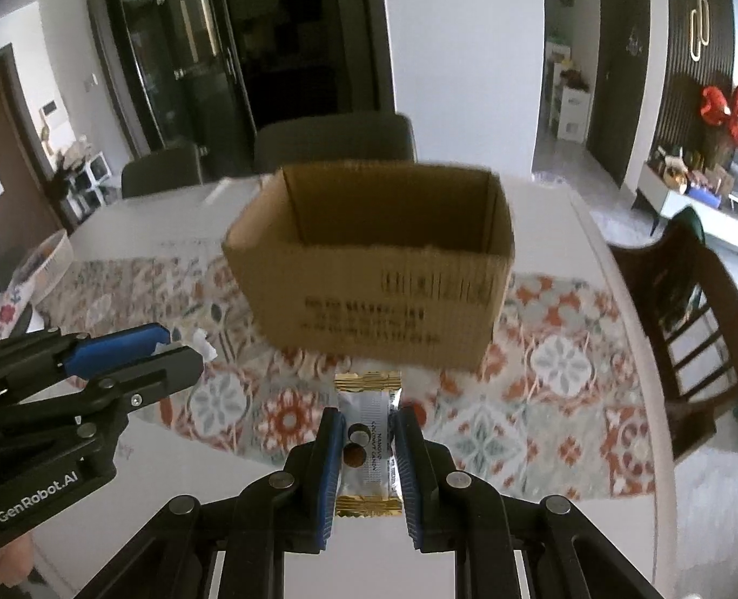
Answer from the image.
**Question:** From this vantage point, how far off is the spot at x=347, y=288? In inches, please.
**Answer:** about 10in

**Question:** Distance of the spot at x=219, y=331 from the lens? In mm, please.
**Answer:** about 389mm

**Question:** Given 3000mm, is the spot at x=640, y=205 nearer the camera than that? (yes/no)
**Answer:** yes

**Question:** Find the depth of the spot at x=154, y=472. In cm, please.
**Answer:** about 26cm

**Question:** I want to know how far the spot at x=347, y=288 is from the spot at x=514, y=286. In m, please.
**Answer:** about 0.24m

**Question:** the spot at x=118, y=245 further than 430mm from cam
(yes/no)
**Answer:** yes

